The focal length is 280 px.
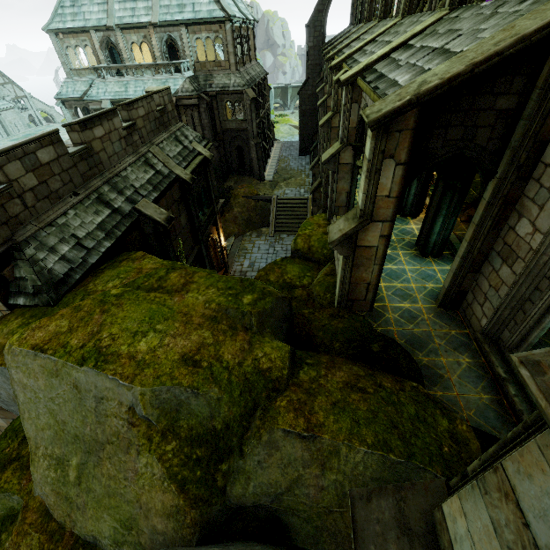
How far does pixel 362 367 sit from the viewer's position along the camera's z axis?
5.60m

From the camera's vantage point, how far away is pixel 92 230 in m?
9.83

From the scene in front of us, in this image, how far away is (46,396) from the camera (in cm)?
512

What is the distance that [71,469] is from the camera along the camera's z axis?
5027 mm

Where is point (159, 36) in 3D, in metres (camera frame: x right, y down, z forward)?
(-11.18, -23.04, 27.15)

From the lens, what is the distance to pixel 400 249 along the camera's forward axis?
1107 centimetres

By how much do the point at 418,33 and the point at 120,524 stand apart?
14.2 metres

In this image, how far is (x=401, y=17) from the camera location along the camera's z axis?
42.5ft

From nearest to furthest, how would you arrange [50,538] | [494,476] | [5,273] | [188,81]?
[494,476] → [50,538] → [5,273] → [188,81]

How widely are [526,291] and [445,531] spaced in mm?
5945

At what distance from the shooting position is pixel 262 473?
4121 mm

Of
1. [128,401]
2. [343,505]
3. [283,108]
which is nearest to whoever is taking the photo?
[343,505]

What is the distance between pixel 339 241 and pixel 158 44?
32587 mm

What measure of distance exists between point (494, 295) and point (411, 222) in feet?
20.6

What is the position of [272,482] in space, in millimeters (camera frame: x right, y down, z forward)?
(-30, 3030, 4136)

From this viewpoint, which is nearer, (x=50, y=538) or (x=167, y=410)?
(x=167, y=410)

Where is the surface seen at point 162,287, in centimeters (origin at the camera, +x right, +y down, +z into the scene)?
(-251, 29, 632)

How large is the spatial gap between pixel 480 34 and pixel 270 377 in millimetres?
7889

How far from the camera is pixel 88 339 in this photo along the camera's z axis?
514 cm

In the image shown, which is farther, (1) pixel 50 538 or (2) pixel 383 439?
(1) pixel 50 538

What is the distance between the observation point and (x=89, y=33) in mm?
27589

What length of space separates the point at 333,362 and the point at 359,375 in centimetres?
56

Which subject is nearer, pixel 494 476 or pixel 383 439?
pixel 494 476
